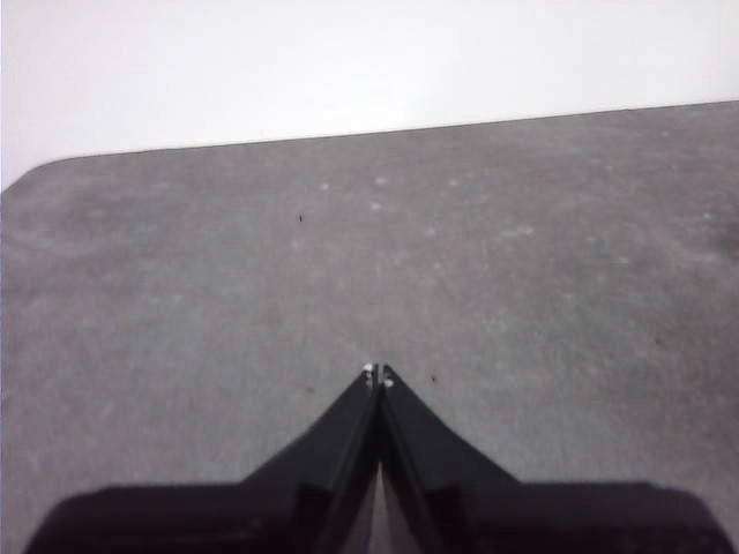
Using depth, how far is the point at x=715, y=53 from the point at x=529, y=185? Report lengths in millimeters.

464 mm.

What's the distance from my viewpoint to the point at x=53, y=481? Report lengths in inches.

10.3 in.

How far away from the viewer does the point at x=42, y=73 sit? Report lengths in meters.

0.660 m.

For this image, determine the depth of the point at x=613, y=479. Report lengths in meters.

0.250 m.

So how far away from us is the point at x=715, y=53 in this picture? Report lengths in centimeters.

78.1 cm.

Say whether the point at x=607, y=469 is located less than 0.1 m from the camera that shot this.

No.

